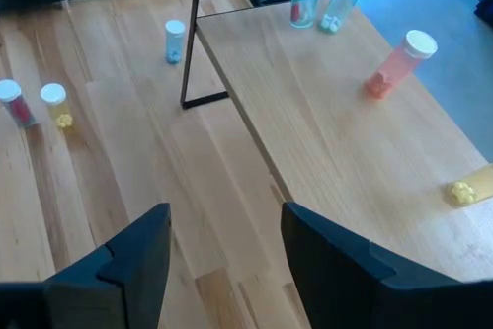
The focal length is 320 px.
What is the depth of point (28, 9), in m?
0.492
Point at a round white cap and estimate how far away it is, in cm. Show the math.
Location: (419, 42)
Endpoints: (407, 32), (430, 55)
Size in the image = sqrt((430 - 407)^2 + (55 - 32)^2) = 33 px
Real size ≈ 2.6 cm
Distance from the camera = focal length * real size / size in the image = 320 * 2.6 / 33 = 25.2 cm
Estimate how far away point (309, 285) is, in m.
0.085
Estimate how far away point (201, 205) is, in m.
0.390
